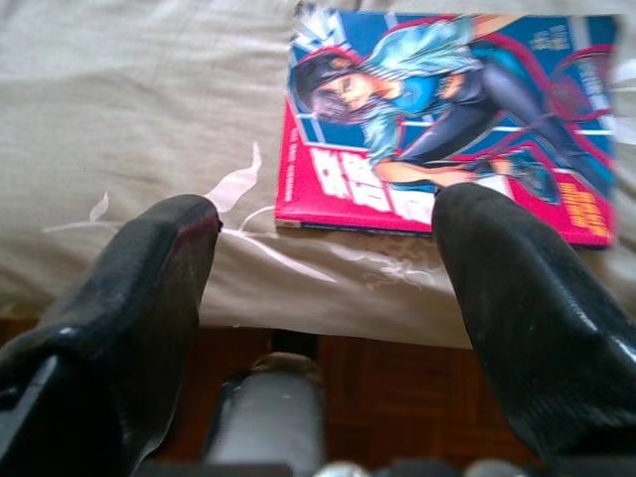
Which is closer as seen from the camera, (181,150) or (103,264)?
(103,264)

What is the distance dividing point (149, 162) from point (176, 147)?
2.0 centimetres

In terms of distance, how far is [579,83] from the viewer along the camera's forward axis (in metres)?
0.241

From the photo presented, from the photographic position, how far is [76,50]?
27.0 cm

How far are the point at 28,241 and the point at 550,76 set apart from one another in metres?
0.358

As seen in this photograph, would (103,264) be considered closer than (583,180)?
Yes

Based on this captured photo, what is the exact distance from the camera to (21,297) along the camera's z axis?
29.4cm

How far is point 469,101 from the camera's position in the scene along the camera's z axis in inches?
9.70

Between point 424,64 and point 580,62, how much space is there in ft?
0.313

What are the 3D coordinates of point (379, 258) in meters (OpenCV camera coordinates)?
(0.041, 0.016, 0.249)

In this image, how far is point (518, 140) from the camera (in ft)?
0.792

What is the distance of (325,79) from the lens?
256 millimetres

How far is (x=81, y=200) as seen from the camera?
0.867 feet

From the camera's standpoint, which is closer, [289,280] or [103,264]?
[103,264]

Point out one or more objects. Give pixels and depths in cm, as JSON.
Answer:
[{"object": "book", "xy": [447, 119], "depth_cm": 24.7}]

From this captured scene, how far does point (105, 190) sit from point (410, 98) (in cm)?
20.8

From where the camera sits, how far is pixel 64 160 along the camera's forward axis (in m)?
0.265

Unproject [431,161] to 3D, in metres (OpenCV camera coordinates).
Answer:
(0.073, -0.045, 0.245)
